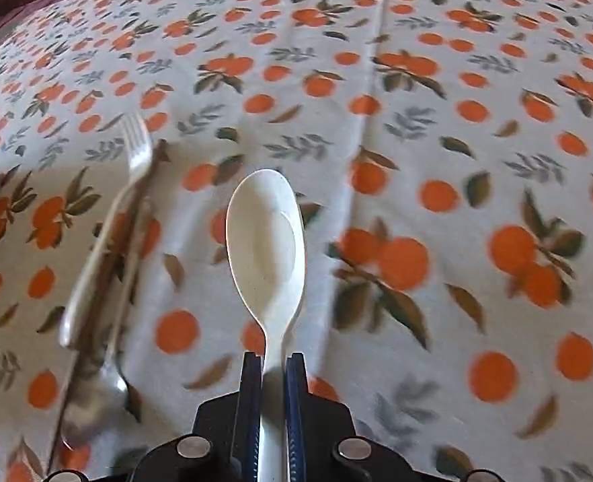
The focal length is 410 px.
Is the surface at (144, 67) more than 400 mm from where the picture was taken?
no
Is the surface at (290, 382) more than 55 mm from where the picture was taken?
yes
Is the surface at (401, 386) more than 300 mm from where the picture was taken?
no
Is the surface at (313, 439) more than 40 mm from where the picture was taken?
yes
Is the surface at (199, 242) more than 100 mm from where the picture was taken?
yes
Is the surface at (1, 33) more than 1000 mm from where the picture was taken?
no
